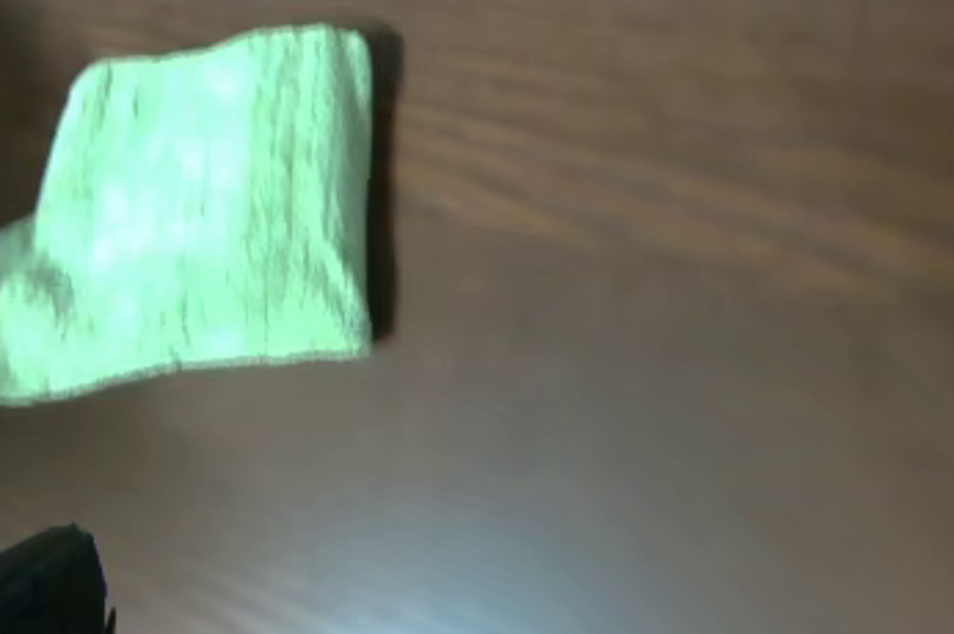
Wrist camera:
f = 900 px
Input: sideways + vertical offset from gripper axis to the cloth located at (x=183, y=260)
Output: It's 0.138 m to the left and 0.071 m down.
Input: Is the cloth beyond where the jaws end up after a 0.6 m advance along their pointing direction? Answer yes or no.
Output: no
